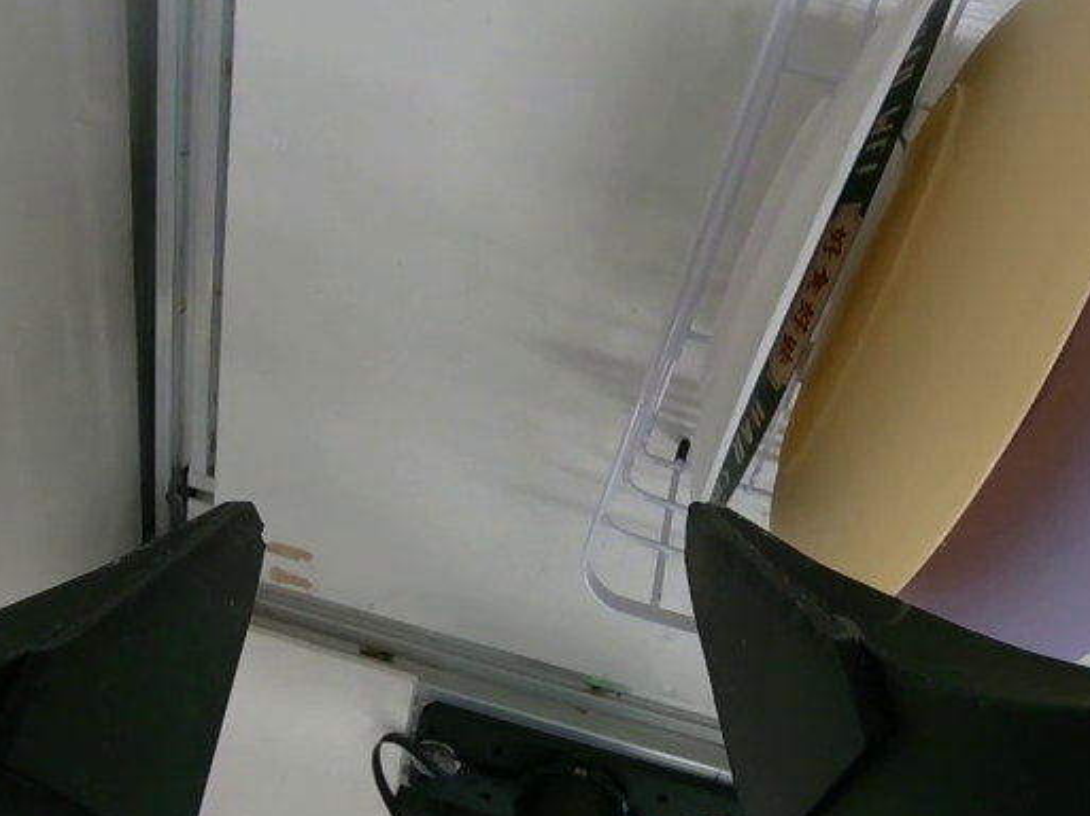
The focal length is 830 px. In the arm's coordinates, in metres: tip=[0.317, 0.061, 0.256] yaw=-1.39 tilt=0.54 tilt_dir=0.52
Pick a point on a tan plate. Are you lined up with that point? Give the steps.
Tan plate: pixel (999, 226)
Going straight down, the gripper lands at: (595, 266)
Error right in the image ≈ 0.100 m
Error up in the image ≈ 0.046 m
Image right, in the arm's axes = (cos(yaw), sin(yaw)) = (cos(-1.39), sin(-1.39)) = (0.180, -0.984)
Image up, in the arm's axes = (-sin(yaw), cos(yaw)) = (0.984, 0.180)
Move = error right * image right + error up * image up = 0.100 * (0.180, -0.984) + 0.046 * (0.984, 0.180) = (0.063, -0.090) m
New position = tip + move = (0.317, 0.061) + (0.063, -0.090) = (0.380, -0.029) m
Distance to move = sqrt(0.063^2 + (-0.090)^2) = 0.110 m
Lined up (within 0.02 m)? 0.110 >= 0.02, so no
